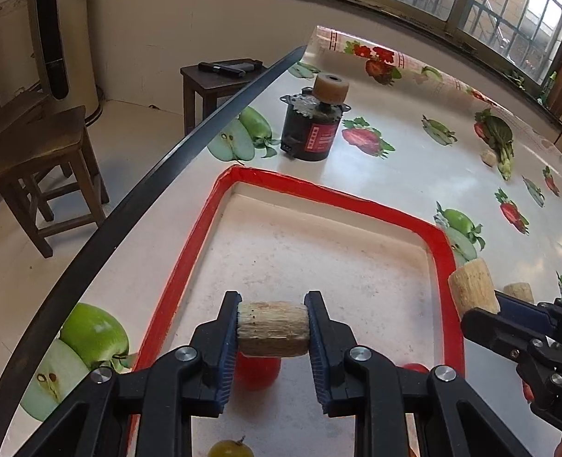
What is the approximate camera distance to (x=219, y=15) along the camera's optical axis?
1079 millimetres

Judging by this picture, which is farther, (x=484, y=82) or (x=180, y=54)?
(x=180, y=54)

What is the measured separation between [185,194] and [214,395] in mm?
170

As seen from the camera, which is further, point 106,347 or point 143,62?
point 143,62

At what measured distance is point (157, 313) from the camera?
14.2 centimetres

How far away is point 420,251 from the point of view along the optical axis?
0.244m

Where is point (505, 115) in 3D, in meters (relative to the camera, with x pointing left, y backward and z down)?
(-0.491, -0.438, -0.242)

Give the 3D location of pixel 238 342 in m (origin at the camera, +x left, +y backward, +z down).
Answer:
(0.016, -0.104, 0.045)

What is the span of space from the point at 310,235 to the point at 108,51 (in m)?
1.917

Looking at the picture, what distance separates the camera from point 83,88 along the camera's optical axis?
128.0cm

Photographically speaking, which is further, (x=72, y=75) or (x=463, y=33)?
(x=72, y=75)

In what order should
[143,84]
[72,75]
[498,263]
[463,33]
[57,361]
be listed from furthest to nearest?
[143,84] > [72,75] > [463,33] > [498,263] > [57,361]

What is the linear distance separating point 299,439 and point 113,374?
128mm

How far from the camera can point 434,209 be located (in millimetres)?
294

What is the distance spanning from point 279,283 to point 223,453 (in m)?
0.121

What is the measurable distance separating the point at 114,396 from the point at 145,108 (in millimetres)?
1959

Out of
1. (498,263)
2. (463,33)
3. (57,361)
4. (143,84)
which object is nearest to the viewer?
(57,361)

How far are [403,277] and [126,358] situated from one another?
21.9 centimetres

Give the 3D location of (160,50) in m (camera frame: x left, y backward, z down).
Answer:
(0.677, -1.280, -1.008)

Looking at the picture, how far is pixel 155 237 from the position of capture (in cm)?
18.5

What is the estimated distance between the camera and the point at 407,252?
9.53 inches

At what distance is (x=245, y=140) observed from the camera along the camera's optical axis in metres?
0.282

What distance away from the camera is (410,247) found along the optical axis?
24.5 centimetres
